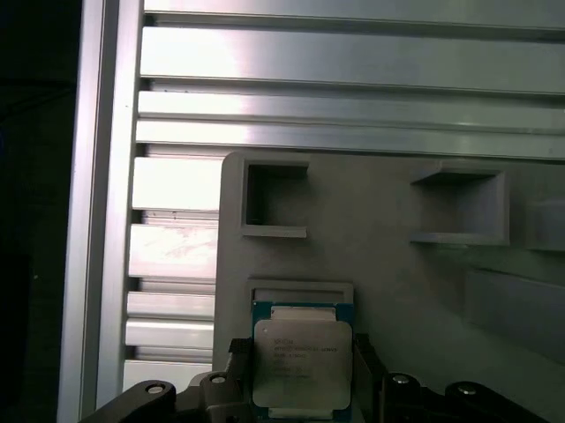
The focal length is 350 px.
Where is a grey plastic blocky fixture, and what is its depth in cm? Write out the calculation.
Pixel: (463, 211)
Edge pixels: (421, 202), (507, 204)
Span in the image = sqrt((507 - 421)^2 + (204 - 202)^2) = 86 px
Physical span ≈ 4.6 cm
Distance from the camera = focal length * physical span / span in the image = 350 * 4.6 / 86 = 18.7 cm
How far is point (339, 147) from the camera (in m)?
0.209
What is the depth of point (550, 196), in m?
0.200
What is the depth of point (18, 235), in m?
1.050
